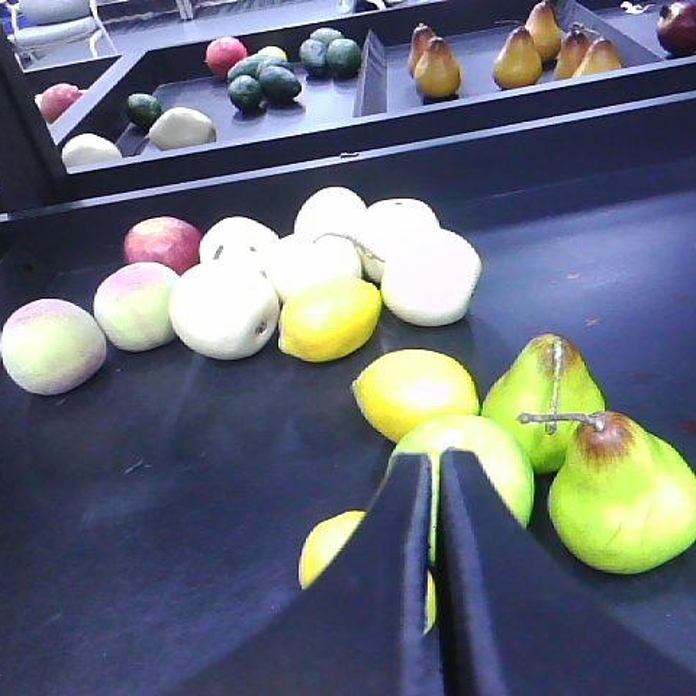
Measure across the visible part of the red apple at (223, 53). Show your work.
Real size: about 8.2 cm
Edges: (208, 68), (238, 40)
Size in the image = sqrt((238 - 208)^2 + (68 - 40)^2) = 41 px
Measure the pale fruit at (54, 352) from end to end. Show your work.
Real size: about 7.7 cm
Edges: (30, 304), (72, 388)
Size in the image = sqrt((72 - 30)^2 + (388 - 304)^2) = 94 px
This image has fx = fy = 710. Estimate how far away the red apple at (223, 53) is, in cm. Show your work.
Distance from the camera = focal length * real size / size in the image = 710 * 8.2 / 41 = 142.0 cm
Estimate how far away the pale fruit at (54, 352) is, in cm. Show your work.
Distance from the camera = focal length * real size / size in the image = 710 * 7.7 / 94 = 58.2 cm
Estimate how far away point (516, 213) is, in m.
0.776
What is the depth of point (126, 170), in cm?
86.5
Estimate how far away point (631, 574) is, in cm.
38.3
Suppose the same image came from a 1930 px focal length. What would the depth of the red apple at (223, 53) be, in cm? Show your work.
Distance from the camera = focal length * real size / size in the image = 1930 * 8.2 / 41 = 386.0 cm
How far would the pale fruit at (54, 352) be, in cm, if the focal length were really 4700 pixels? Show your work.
Distance from the camera = focal length * real size / size in the image = 4700 * 7.7 / 94 = 385.0 cm
